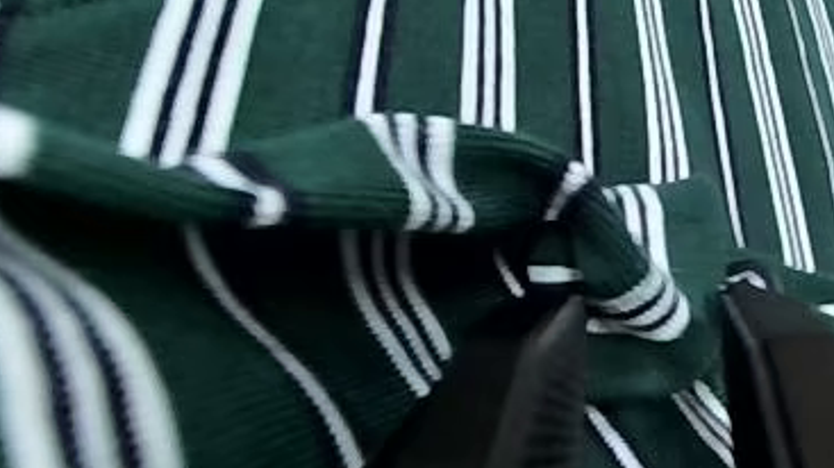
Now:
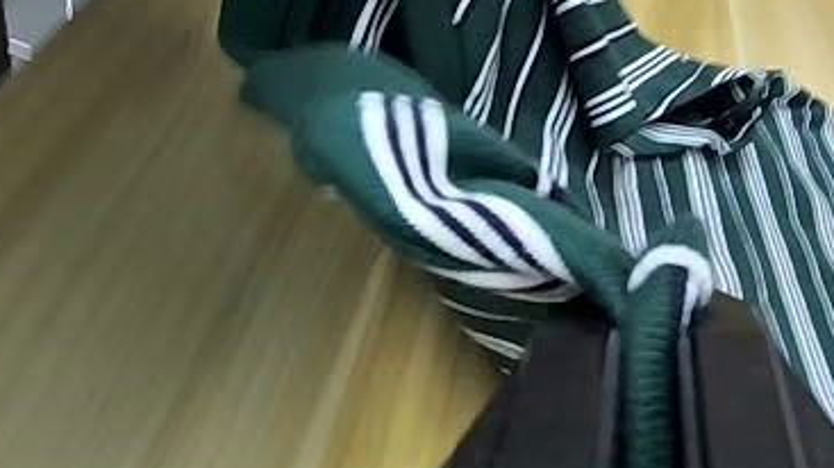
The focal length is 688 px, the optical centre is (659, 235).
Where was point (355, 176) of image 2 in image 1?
moved
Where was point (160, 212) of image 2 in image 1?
out of view
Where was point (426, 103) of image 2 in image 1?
moved
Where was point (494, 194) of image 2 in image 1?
moved
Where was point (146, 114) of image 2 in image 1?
out of view
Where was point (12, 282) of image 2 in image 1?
out of view
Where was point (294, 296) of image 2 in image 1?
out of view
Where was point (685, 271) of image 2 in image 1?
moved
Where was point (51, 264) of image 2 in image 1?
out of view
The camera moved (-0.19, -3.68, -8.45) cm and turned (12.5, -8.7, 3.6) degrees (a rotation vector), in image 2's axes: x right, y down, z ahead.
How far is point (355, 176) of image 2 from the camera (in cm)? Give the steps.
Same point in image 1: it moved, so can't triangulate
Depth by eye ≈ 8.3 cm
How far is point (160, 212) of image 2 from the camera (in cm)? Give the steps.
Same point in image 1: out of view, so can't triangulate
Depth by eye ≈ 17.2 cm
